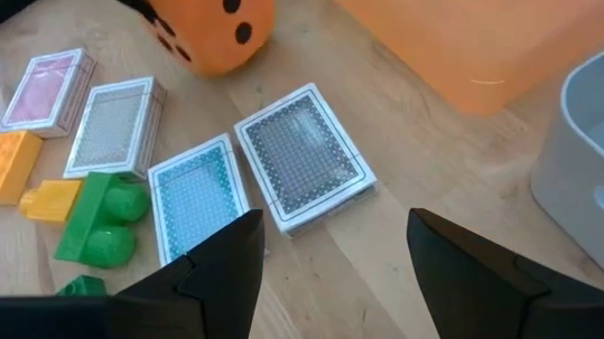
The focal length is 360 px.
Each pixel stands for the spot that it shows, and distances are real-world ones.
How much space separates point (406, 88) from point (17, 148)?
0.329 meters

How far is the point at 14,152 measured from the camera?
310 millimetres

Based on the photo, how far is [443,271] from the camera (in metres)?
0.085

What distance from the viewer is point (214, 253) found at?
0.245 ft

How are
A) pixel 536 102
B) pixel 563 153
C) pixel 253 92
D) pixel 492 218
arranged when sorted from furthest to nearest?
pixel 253 92 > pixel 536 102 > pixel 492 218 > pixel 563 153

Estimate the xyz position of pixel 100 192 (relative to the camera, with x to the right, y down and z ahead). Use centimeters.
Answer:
(-14.1, 1.6, 25.2)

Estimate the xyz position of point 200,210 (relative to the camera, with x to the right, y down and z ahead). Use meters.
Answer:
(-0.067, 0.027, 0.240)

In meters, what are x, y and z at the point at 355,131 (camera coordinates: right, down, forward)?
(0.038, -0.027, 0.255)

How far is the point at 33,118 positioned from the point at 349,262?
0.310m

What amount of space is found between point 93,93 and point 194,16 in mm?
144

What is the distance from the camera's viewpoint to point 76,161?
0.942 feet

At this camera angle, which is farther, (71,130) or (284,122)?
(71,130)

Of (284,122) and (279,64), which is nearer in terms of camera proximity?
(284,122)

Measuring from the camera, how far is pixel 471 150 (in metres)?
0.228

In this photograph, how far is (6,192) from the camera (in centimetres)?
30.1

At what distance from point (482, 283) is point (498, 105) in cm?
18.5

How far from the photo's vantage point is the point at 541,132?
0.221m

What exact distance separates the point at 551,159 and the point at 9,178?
388 mm

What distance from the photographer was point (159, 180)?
10.19 inches

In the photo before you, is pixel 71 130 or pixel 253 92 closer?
pixel 253 92

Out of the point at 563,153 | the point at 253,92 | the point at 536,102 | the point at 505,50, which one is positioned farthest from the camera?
the point at 253,92

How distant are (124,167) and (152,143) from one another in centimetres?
3.3

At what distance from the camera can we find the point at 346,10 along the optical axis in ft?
0.993
